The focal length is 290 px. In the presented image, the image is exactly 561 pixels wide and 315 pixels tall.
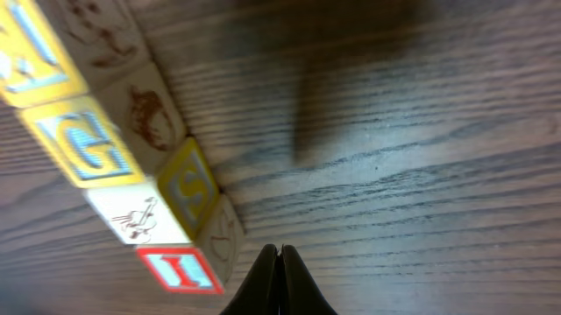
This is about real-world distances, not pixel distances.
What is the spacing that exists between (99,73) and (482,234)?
14.5 centimetres

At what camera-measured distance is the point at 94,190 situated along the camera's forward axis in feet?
0.314

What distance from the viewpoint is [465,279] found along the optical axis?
128 mm

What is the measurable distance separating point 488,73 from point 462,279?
97 mm

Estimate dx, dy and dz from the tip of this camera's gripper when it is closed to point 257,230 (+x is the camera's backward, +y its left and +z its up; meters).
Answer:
(-0.043, 0.010, -0.001)

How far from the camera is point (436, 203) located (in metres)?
0.108

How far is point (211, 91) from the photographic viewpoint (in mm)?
101

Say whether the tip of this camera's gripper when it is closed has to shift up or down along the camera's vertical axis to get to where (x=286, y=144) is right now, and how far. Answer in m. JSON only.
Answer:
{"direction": "up", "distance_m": 0.039}

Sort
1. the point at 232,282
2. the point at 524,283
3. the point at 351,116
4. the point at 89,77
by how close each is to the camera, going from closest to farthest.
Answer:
the point at 89,77 → the point at 351,116 → the point at 524,283 → the point at 232,282

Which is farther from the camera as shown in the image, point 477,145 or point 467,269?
point 467,269

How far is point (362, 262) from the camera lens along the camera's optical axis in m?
0.136

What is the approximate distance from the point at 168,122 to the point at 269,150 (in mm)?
38

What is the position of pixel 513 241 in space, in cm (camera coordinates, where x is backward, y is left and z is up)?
(-11.1, -9.3, -3.4)

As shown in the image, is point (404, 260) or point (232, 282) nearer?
point (404, 260)

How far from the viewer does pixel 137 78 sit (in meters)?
0.089

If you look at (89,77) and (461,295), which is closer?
(89,77)

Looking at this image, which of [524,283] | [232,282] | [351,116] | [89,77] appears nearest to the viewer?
[89,77]

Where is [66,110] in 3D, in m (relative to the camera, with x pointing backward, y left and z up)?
(-0.078, 0.059, 0.013)

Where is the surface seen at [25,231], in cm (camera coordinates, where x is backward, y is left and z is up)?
(-18.3, 16.4, -4.9)

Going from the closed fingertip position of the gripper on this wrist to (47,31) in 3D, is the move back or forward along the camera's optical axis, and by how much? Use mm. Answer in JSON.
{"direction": "back", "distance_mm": 28}

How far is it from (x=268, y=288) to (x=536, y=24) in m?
0.093

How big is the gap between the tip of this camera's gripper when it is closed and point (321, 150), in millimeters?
42

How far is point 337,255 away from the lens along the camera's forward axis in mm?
137

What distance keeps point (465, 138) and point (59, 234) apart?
0.224 metres

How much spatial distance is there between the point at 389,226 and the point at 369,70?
0.222 ft

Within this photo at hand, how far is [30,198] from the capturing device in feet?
0.529

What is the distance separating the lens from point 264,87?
0.316ft
